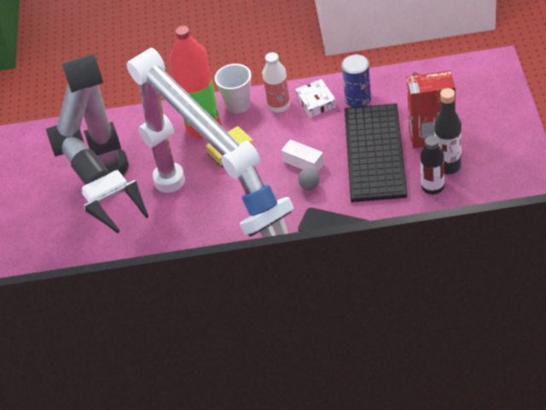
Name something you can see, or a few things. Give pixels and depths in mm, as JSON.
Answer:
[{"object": "bottle", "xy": [432, 166], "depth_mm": 2723}, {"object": "box", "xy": [426, 103], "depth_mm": 2787}]

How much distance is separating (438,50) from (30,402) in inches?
84.90

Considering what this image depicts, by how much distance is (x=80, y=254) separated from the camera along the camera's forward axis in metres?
2.795

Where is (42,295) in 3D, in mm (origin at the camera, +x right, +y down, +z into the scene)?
(-453, 177, 2395)

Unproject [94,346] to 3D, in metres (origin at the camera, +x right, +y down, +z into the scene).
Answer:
(-0.372, 0.294, 2.537)

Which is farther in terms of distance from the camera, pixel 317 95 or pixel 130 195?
pixel 317 95

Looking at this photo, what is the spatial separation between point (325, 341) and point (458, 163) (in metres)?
0.539

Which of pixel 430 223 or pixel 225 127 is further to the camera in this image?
pixel 225 127

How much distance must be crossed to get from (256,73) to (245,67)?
1271mm

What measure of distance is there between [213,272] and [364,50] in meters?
2.052

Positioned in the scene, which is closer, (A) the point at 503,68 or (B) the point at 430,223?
(B) the point at 430,223

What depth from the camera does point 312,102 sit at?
2.996 meters

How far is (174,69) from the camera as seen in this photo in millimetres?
2845

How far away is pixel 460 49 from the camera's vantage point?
4.236 meters

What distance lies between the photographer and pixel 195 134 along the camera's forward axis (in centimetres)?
298.9

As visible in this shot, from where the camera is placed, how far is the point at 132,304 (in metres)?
2.446

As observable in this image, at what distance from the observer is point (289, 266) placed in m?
2.408

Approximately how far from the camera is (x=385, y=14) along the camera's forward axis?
4.174 m
